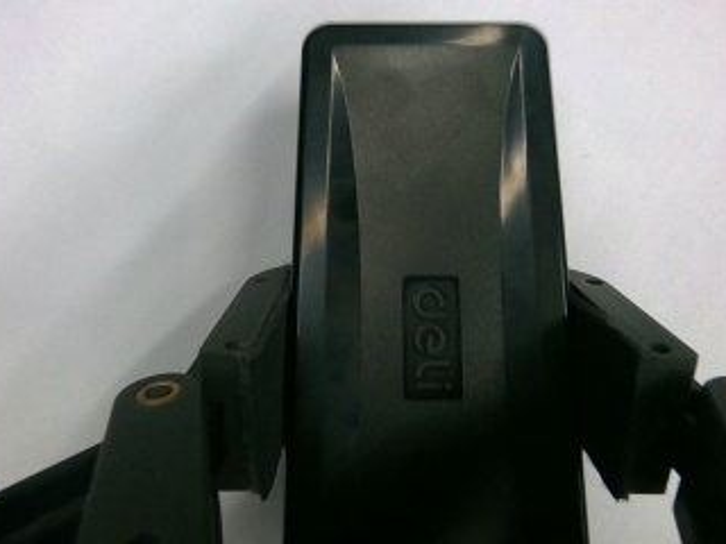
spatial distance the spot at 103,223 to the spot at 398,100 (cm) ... 8
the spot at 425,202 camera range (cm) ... 8
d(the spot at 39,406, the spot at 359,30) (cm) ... 11
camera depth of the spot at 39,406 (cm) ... 11
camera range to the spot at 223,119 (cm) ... 13
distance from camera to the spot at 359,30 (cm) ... 9
